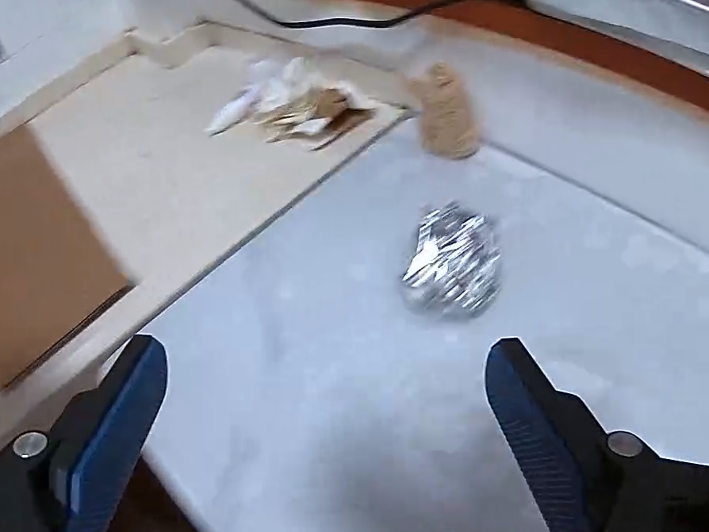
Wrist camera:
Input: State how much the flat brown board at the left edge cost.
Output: The photo doesn't show what the board cost, so I can't tell.
Input: Width across the foil ball seen at x=452, y=264, please. (Unit: m)
Output: approx. 0.068 m
Input: Compare the depth of the paper wad seen at x=444, y=113 and the scraps seen at x=297, y=109. Which is farther?
Output: the scraps
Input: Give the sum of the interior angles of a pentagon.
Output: 540 degrees
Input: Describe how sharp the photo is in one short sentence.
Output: The photo is somewhat blurry, especially toward the back.
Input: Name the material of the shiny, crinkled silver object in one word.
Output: Foil
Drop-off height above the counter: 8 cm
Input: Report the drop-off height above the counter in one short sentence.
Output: The drop-off height above the counter is 8 cm.
